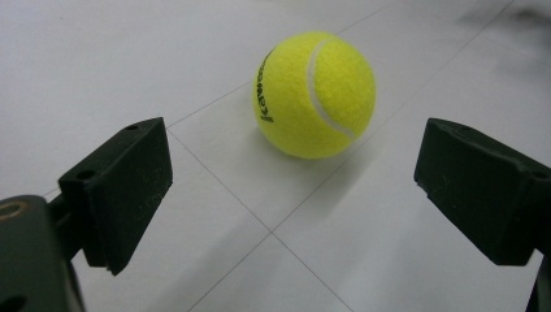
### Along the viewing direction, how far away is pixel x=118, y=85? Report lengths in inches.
~7.6 inches

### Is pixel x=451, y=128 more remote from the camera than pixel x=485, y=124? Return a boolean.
false

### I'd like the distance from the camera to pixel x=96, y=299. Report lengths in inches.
~4.4 inches

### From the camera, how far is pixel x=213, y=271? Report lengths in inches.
~4.9 inches

